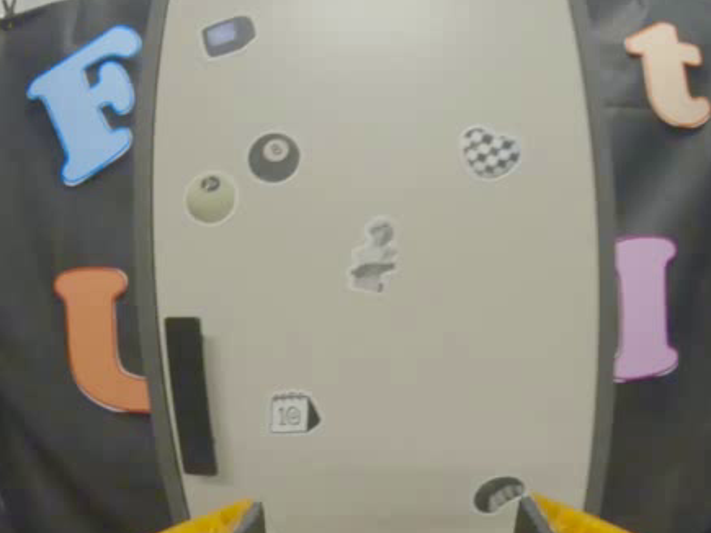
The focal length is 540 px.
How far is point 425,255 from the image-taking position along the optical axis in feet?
1.214

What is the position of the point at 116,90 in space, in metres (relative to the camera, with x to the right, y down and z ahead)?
(-0.474, -0.410, 0.944)

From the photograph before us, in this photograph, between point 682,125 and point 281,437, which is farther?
point 682,125

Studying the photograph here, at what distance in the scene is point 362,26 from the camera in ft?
1.247

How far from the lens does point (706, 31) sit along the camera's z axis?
855mm

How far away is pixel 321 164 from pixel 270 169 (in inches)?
1.46

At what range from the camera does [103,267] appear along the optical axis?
3.061ft

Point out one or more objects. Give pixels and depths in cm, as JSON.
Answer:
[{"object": "dark handle", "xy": [192, 396], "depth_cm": 37.9}, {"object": "shoe cabinet", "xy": [376, 309], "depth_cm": 37.3}]

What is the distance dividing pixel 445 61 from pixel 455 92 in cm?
3.1

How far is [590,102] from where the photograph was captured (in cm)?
36.3

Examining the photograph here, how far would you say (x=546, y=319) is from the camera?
0.363 meters

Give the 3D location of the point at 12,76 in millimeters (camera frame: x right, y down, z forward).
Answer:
(-784, -520, 971)

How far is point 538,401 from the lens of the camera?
1.194 ft

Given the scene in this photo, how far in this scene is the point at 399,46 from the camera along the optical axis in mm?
377

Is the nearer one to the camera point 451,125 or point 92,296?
point 451,125

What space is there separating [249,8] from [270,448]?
404 mm

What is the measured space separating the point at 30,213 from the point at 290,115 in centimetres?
84.0
